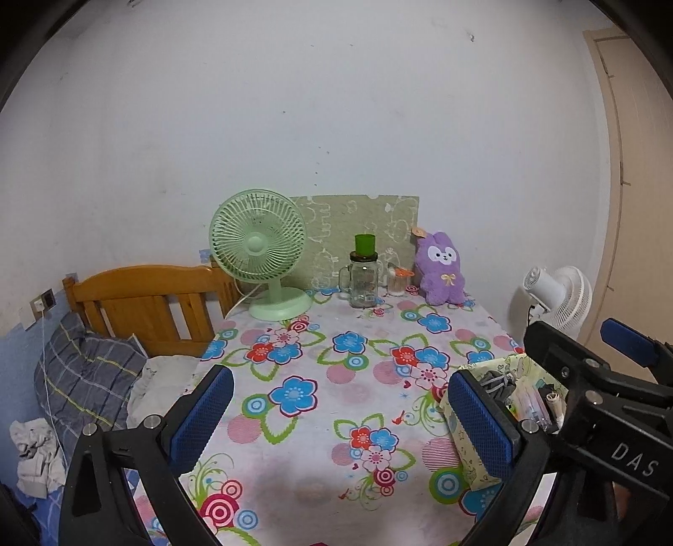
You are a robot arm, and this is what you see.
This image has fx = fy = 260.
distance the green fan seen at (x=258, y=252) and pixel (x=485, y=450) 20.3 inches
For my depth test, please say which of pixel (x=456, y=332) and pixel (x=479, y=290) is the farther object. pixel (x=479, y=290)
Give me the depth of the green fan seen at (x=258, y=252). 20.2 inches
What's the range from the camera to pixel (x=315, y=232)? 29.0 inches
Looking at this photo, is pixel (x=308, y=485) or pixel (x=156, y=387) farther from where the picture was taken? pixel (x=156, y=387)
